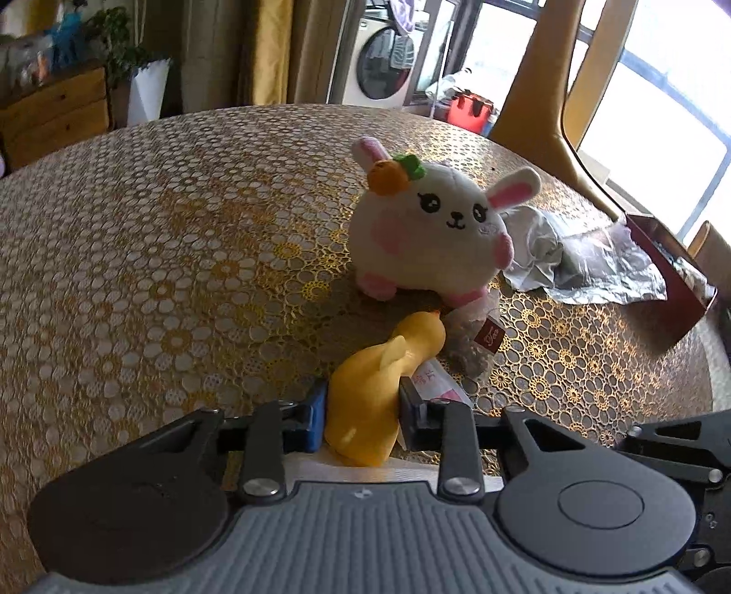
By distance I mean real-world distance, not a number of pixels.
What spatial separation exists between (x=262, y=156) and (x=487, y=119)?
2297 millimetres

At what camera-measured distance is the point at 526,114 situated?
72.4 centimetres

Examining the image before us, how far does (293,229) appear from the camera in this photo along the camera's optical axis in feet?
0.90

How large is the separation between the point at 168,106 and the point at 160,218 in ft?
5.37

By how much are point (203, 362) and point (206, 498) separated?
0.14m

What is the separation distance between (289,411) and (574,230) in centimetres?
39.4

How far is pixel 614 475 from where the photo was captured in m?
0.05

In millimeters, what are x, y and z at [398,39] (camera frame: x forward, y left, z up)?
(1501, -206, 1492)

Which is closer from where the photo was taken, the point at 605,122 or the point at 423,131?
the point at 423,131

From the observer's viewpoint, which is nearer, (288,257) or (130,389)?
(130,389)

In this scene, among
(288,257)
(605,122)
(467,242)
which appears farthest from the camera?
(605,122)

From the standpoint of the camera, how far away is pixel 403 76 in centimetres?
177.3

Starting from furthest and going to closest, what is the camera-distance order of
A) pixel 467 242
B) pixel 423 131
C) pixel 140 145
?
pixel 423 131 → pixel 140 145 → pixel 467 242

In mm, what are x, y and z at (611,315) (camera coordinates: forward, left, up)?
(299, -270, -13)

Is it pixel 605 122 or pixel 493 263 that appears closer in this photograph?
pixel 493 263

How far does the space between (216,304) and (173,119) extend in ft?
1.24

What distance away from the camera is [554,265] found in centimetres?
30.7

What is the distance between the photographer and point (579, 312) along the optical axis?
28.6 centimetres

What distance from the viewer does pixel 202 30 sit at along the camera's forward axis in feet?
3.34

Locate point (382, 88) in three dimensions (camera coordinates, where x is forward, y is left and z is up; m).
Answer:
(1.738, -0.118, 1.278)

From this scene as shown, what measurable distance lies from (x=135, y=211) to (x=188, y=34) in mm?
1488

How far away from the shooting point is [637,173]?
68.65 inches

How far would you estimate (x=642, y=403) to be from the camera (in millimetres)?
225
